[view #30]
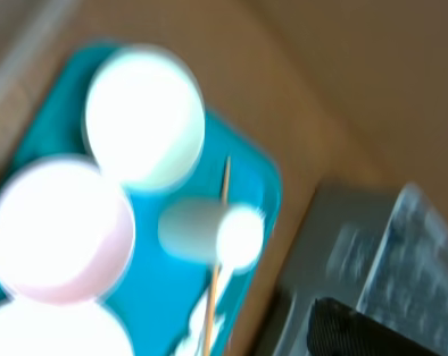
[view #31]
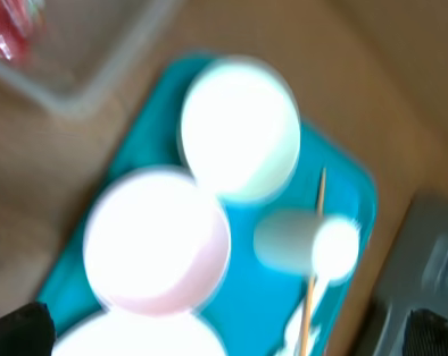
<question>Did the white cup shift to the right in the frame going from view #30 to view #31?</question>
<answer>yes</answer>
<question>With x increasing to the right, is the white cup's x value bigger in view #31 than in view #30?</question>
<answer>yes</answer>
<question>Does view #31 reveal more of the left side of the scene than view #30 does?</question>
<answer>yes</answer>
